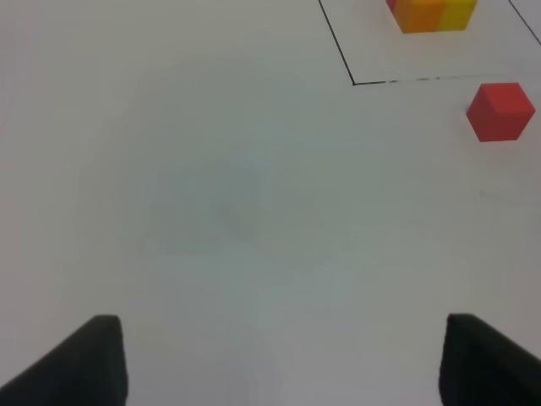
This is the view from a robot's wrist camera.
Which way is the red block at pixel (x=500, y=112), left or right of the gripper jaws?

right

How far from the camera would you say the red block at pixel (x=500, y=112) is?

472 millimetres

